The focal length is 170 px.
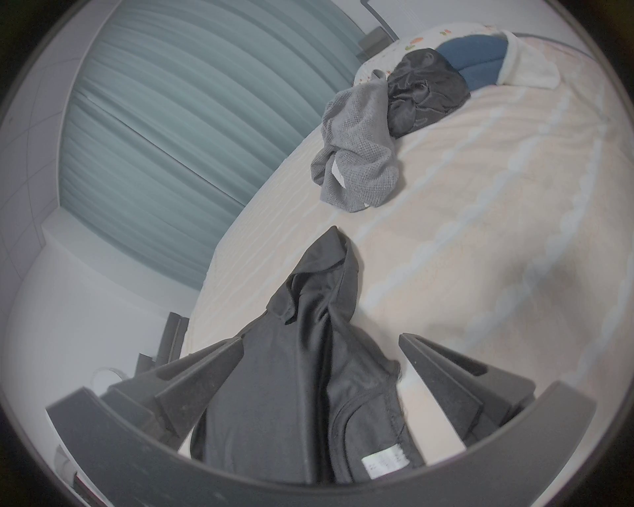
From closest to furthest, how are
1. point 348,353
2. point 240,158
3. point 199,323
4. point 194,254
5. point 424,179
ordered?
point 348,353, point 424,179, point 199,323, point 240,158, point 194,254

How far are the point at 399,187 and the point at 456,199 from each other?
0.249 feet

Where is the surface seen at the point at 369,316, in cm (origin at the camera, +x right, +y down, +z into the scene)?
(4.8, 5.7, 14.7)

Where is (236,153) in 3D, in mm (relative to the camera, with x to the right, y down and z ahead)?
(-626, -788, 1157)

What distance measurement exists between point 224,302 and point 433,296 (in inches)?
20.56

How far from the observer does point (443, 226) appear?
0.132 metres

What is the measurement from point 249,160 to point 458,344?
1524mm

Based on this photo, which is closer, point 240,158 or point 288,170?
point 288,170

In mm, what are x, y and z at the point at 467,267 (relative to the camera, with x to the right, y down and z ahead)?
(116, 10, 104)

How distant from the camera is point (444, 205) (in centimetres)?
14.0

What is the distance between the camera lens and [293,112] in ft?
3.336

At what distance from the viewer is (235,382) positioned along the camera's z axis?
0.234 m

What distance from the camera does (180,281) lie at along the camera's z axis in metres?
2.014

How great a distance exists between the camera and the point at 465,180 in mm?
130

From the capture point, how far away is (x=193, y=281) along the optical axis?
81.29 inches

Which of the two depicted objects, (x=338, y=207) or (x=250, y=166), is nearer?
(x=338, y=207)

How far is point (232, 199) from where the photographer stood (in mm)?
1412

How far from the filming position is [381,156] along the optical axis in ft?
0.593

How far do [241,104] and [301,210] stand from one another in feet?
4.015

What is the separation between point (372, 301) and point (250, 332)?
0.221 m

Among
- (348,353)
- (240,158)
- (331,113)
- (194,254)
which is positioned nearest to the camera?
(348,353)

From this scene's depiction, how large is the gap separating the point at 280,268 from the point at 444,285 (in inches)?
10.08

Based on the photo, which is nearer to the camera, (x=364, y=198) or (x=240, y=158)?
(x=364, y=198)
